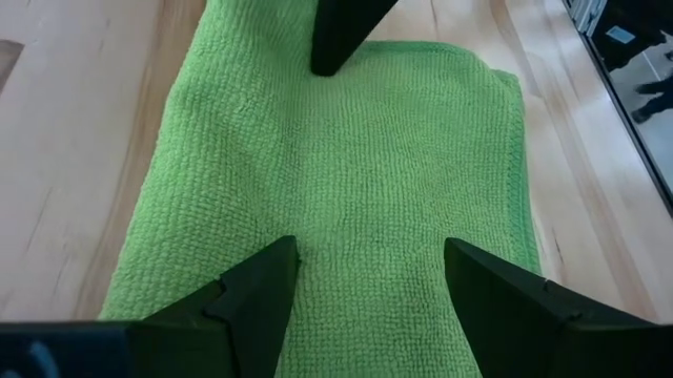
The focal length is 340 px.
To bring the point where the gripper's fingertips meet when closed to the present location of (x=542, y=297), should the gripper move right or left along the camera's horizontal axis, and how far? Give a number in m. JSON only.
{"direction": "right", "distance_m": 0.029}

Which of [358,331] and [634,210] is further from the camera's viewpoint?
[634,210]

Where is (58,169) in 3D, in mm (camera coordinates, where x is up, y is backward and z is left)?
(6, -95, 80)

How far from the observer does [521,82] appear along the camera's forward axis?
0.229 meters

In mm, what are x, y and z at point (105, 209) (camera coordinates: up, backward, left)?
(-5, -96, 67)

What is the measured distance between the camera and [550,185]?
0.632 feet

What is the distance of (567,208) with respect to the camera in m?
0.190

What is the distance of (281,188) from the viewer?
120 millimetres

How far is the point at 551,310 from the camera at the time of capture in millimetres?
61

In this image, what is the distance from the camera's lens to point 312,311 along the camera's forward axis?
4.20 inches

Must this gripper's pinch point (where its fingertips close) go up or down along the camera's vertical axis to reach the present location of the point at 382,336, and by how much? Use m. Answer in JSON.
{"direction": "down", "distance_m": 0.028}

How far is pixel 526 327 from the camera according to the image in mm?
66

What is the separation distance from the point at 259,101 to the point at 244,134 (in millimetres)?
15

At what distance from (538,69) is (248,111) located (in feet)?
0.751

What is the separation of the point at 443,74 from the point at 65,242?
0.572ft

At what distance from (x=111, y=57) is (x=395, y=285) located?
4.98 inches

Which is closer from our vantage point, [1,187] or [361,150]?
[1,187]

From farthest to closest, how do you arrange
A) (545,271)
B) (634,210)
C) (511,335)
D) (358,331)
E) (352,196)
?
(634,210) > (545,271) > (352,196) > (358,331) > (511,335)

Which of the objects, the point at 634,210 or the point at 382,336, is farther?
the point at 634,210

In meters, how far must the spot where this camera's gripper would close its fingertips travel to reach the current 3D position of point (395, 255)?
0.020

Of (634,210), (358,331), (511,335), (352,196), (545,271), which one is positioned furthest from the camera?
(634,210)

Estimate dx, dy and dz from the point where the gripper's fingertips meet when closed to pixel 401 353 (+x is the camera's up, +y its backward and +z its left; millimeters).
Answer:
(-34, -2, -10)

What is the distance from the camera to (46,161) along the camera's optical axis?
9.5cm

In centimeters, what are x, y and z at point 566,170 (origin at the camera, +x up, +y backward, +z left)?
(1.3, -20.6, -13.8)

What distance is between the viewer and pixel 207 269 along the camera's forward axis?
0.095 m

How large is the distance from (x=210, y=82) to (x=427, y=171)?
94 mm

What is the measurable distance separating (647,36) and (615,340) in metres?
0.583
